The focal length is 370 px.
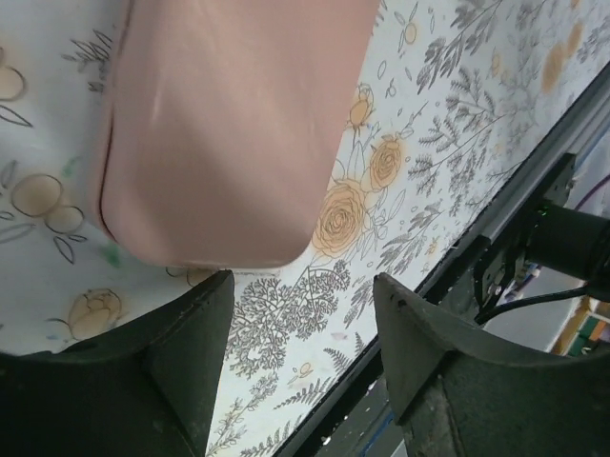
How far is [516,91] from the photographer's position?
0.280 meters

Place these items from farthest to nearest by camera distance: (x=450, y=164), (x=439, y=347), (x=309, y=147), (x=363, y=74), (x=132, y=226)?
(x=450, y=164), (x=363, y=74), (x=309, y=147), (x=132, y=226), (x=439, y=347)

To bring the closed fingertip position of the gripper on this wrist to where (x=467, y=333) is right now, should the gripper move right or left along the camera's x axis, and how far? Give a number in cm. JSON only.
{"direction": "right", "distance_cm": 3.9}

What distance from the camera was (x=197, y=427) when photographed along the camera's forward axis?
0.338 ft

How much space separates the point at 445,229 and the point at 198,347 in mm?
222

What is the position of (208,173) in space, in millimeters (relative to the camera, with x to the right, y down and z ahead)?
(-28, -16, 105)

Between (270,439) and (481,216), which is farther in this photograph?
(481,216)

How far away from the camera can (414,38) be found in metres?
0.185

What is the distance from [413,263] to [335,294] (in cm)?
7.8

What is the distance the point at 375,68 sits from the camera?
6.83 inches

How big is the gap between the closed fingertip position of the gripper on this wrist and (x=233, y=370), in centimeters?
6.4

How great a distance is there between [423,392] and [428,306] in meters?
0.025

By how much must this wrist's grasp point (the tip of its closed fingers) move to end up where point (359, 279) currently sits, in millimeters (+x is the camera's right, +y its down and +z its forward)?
(34, 9, 74)

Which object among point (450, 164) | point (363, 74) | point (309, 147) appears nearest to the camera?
point (309, 147)

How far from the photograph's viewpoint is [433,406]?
0.081 metres

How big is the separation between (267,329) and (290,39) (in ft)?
0.426

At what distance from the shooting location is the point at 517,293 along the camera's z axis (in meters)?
0.437

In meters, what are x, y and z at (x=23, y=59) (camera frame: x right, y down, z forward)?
(-0.071, -0.043, 0.092)

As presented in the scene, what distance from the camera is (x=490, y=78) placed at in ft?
0.815

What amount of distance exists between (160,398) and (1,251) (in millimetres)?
66

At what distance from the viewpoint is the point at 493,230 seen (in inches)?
13.51

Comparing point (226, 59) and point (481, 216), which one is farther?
point (481, 216)

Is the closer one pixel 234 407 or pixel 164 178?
pixel 164 178

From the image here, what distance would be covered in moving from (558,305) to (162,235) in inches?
30.36

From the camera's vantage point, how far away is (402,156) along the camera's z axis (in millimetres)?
211

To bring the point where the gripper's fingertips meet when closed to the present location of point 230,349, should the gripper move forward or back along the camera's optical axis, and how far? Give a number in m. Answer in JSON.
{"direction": "forward", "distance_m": 0.022}

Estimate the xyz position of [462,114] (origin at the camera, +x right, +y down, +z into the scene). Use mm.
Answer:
(102, -76, 240)
